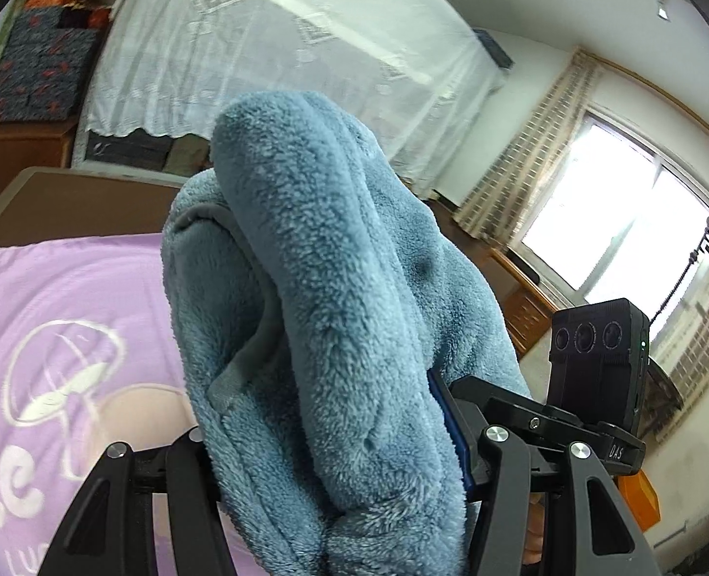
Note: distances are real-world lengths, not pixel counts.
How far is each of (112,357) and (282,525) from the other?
1.008 ft

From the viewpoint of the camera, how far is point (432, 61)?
118.2cm

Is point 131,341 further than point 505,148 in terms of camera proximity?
No

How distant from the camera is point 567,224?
4.597 feet

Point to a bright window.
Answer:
(617, 200)

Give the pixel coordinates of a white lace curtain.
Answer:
(274, 52)

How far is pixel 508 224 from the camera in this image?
1466mm

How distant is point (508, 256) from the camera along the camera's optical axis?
1501mm

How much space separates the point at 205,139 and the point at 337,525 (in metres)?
1.365

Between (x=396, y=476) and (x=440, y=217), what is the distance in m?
1.870

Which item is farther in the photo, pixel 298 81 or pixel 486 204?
pixel 486 204

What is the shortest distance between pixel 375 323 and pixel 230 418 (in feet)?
0.147

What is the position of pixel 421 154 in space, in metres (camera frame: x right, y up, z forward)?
(0.373, 0.743, 1.532)

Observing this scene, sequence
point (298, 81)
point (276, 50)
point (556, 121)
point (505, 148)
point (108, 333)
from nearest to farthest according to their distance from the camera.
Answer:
point (108, 333) → point (276, 50) → point (298, 81) → point (556, 121) → point (505, 148)

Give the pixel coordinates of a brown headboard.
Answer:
[78, 200]

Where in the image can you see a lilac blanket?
(53, 308)

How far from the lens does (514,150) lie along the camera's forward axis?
136.6cm

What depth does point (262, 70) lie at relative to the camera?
897 mm

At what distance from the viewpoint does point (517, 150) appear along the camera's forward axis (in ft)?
4.439

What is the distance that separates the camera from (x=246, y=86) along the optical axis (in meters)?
0.910

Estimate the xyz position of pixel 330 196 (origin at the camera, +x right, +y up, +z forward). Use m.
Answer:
(-0.006, 0.023, 0.073)

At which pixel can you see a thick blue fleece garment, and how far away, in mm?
[347,346], 68 mm
